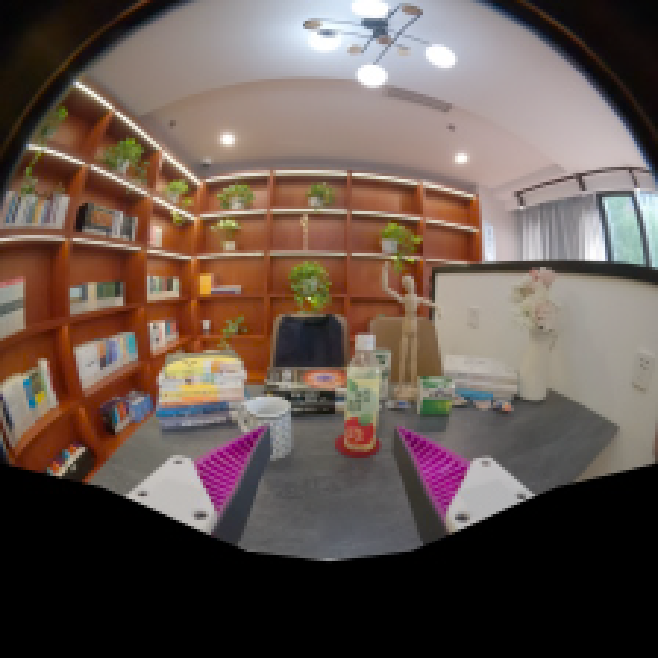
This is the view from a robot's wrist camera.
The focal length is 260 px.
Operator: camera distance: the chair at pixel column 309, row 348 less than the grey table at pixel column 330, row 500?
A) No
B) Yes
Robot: A
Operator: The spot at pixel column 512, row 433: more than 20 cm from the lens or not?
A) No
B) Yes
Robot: B
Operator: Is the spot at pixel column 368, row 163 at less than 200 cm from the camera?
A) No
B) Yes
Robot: A
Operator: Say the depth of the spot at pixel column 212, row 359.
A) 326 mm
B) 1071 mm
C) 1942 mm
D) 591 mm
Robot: D
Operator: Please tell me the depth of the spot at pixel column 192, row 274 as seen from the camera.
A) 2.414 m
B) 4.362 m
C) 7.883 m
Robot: A
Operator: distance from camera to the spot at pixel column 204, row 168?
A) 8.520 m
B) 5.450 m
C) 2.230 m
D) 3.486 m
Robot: C
